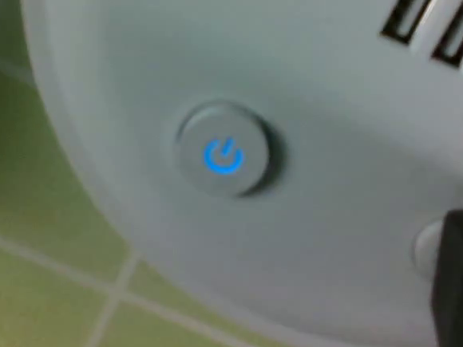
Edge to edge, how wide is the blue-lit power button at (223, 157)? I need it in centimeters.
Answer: 1.5 cm.
